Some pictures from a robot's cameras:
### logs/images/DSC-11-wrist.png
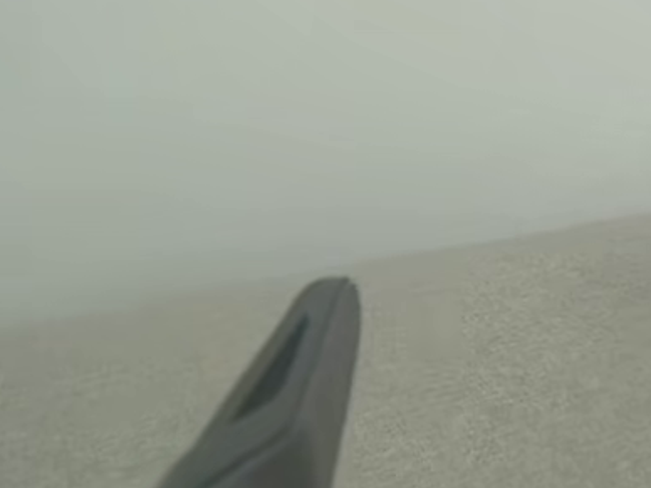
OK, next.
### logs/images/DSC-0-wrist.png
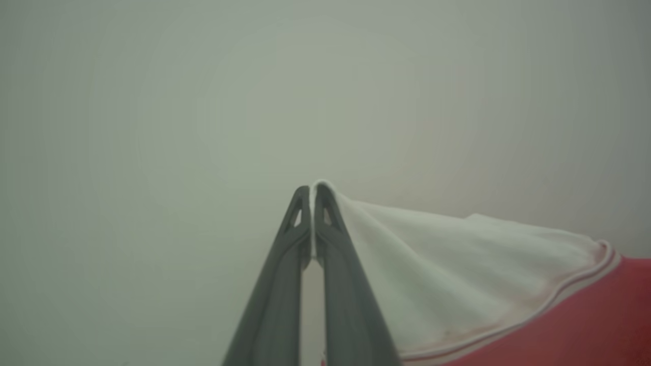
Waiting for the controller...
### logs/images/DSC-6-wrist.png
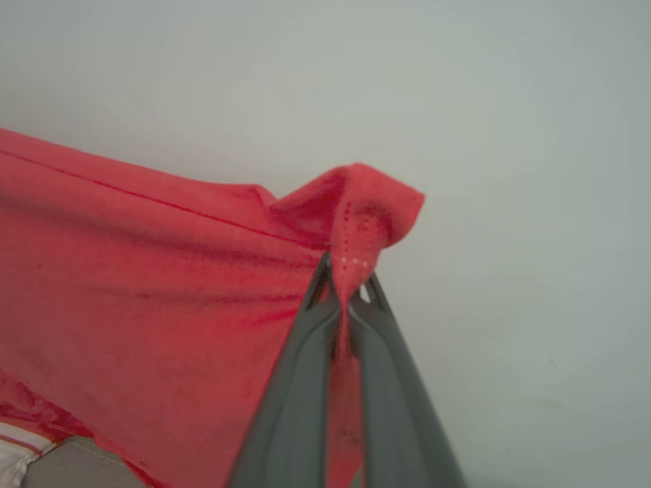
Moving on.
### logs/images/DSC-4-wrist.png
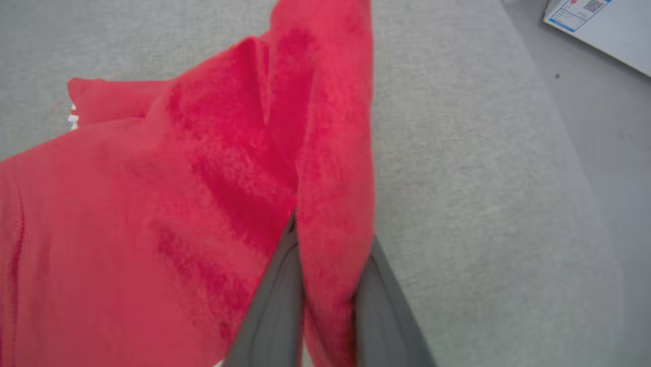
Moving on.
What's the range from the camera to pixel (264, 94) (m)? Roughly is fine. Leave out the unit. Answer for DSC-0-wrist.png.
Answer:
0.37
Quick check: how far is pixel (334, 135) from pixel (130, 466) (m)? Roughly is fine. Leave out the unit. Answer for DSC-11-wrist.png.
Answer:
0.32
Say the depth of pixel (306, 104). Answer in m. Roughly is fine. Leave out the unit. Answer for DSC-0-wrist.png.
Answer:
0.39
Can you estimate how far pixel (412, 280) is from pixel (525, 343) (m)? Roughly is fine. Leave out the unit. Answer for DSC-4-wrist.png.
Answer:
0.08
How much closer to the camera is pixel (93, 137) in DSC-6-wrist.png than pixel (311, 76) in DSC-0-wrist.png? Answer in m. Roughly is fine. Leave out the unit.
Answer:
0.12
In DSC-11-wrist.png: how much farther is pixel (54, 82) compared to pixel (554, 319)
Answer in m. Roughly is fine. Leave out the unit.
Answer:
0.17
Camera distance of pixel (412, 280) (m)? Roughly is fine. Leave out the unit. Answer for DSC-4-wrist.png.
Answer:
0.15
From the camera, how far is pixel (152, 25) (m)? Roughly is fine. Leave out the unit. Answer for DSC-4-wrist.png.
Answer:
0.17
